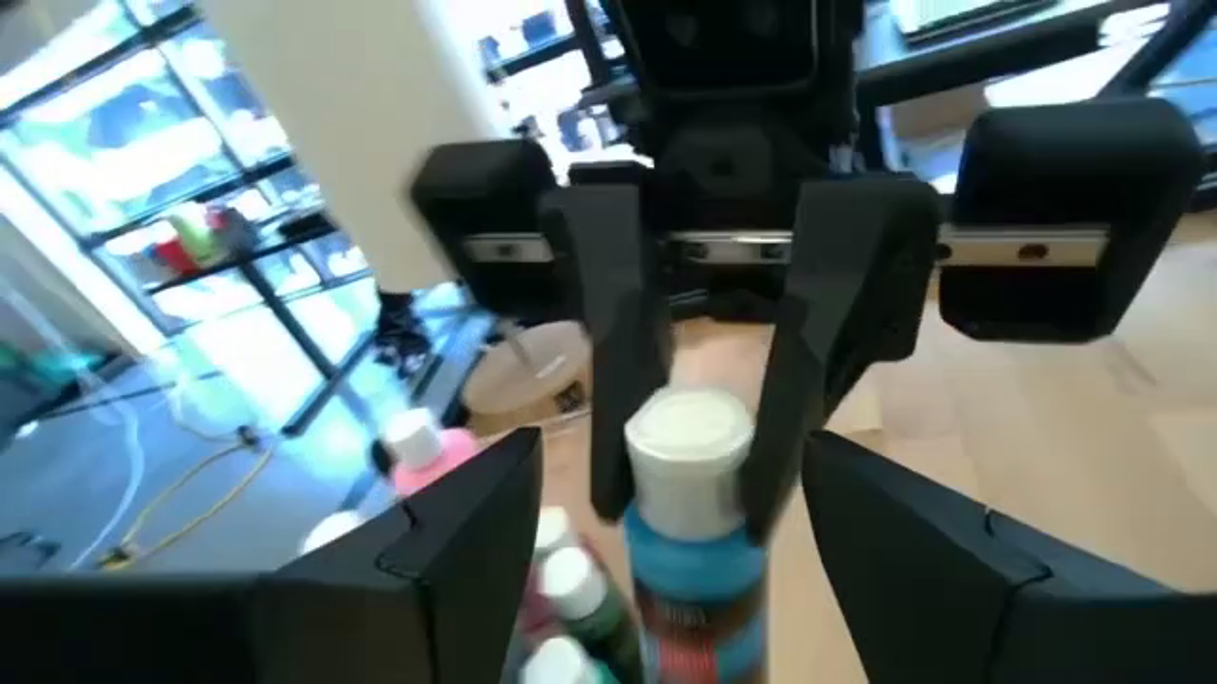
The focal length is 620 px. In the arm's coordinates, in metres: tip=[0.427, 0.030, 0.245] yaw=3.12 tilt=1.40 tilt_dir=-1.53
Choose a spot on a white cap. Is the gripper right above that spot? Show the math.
White cap: pixel (685, 477)
Where the gripper would land: (703, 535)
Gap right in the picture ≈ 0.001 m
Gap up in the picture ≈ 0.004 m
Picture right, in the arm's axes = (cos(yaw), sin(yaw)) = (cos(3.12), sin(3.12)) = (-1.000, 0.022)
Picture up, in the arm's axes = (-sin(yaw), cos(yaw)) = (-0.022, -1.000)
Move = gap right × picture right + gap up × picture up = 0.001 × (-1.000, 0.022) + 0.004 × (-0.022, -1.000) = (-0.001, -0.004) m
New position = tip + move = (0.427, 0.030) + (-0.001, -0.004) = (0.426, 0.026) m
Distance to move = √((-0.001)² + (-0.004)²) = 0.004 m
Lined up (within 0.02 m)? 0.004 < 0.02, so yes
